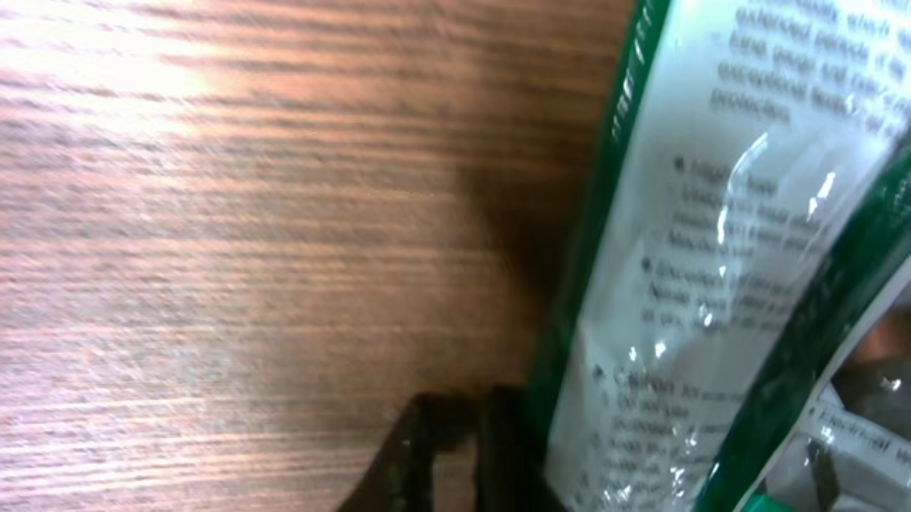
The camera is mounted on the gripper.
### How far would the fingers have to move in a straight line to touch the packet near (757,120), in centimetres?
Approximately 7.6 centimeters.

